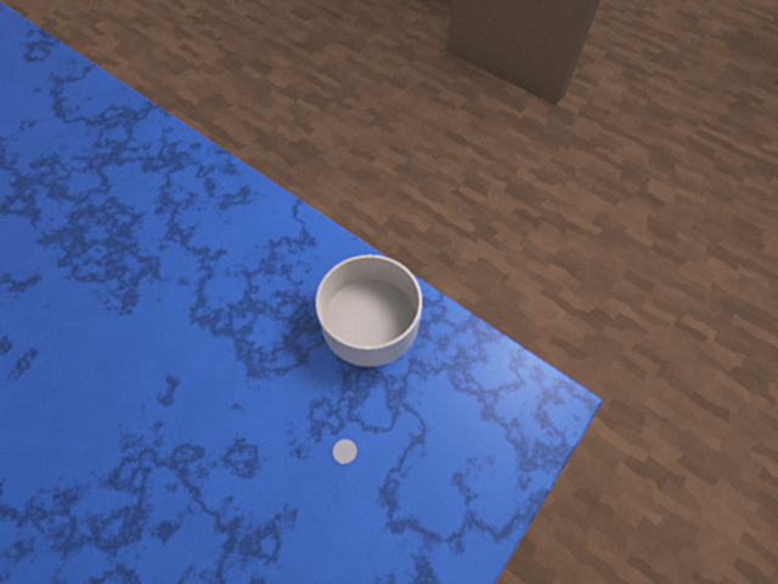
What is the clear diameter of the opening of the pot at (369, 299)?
9.6 centimetres
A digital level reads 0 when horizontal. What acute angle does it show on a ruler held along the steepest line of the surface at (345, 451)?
0 degrees
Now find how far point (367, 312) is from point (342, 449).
14.0 centimetres
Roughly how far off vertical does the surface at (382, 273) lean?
1 degree
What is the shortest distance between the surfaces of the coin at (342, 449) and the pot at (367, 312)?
7.3 centimetres
